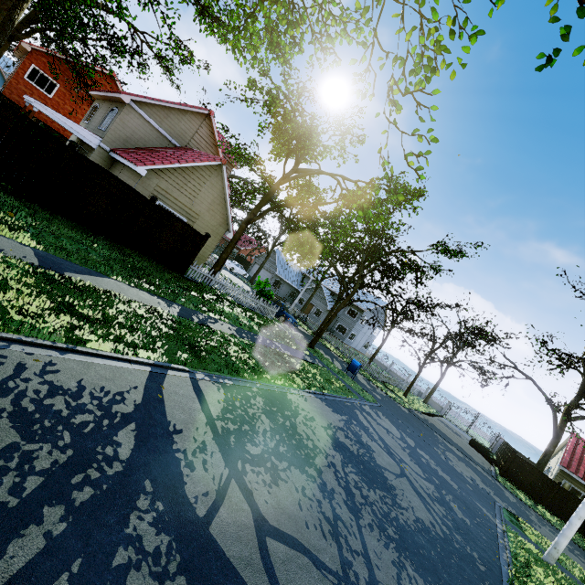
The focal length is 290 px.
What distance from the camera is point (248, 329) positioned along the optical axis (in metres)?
13.5

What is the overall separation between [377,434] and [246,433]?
315 inches

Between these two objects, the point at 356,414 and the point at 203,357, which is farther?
the point at 356,414

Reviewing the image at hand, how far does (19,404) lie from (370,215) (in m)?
5.01

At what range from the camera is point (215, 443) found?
16.1 ft

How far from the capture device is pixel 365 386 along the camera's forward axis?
21.8 meters

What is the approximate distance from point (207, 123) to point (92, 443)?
72.6ft

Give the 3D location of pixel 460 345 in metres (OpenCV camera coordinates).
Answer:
(22.36, 7.13, 39.00)

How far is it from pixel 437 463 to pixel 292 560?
12819mm

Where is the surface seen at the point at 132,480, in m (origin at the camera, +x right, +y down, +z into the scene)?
(-1.84, 2.16, 3.37)

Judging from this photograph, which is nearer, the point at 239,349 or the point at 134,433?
the point at 134,433

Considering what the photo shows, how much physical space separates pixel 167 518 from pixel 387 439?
10.9 meters

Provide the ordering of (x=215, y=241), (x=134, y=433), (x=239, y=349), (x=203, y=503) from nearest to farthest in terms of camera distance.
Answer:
(x=203, y=503) → (x=134, y=433) → (x=239, y=349) → (x=215, y=241)

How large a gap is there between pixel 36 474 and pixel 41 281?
438 cm

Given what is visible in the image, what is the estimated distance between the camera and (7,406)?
10.6ft

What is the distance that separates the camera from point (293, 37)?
7109 mm

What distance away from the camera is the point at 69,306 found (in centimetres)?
573

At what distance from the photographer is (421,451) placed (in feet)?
46.0

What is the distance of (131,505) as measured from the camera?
309 centimetres

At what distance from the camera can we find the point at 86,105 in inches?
1101

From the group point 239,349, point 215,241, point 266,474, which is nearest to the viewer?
point 266,474

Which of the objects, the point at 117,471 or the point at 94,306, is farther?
the point at 94,306

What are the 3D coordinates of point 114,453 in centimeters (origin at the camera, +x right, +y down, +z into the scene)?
(-215, 195, 354)
